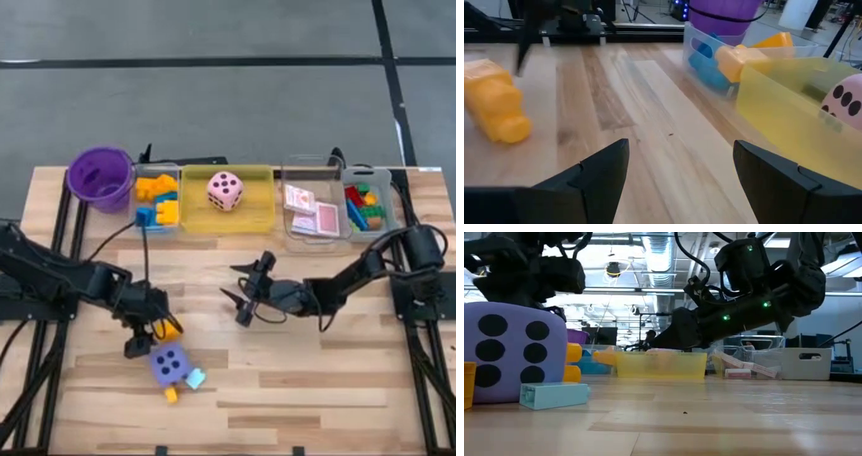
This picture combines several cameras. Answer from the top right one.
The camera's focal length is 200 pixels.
Of the yellow block at pixel (495, 109) and the point at (562, 123), is the latter farther from the camera? Yes or no?
=> Yes.
Compare the point at (615, 99) with the point at (800, 175): which one is closer to the camera?
=> The point at (800, 175).
how much further back is the point at (486, 33) compared to the point at (610, 191)
=> 28.0cm.
